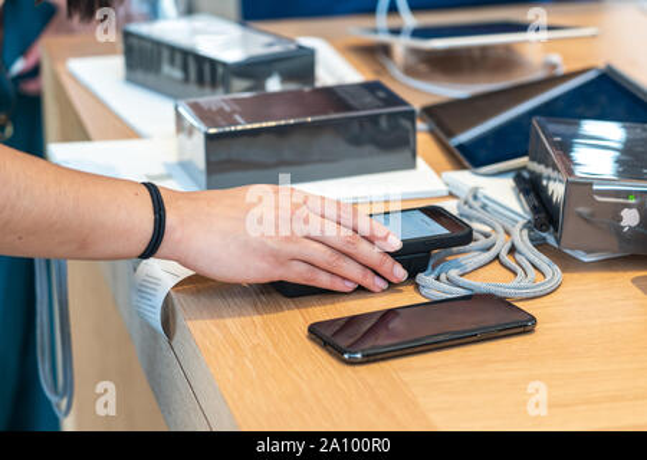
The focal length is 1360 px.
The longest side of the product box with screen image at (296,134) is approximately 17.8 centimeters.
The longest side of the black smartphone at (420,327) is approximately 12.8 centimeters.
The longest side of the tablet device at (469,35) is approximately 24.5 centimeters.
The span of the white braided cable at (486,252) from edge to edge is 8.0 centimeters.
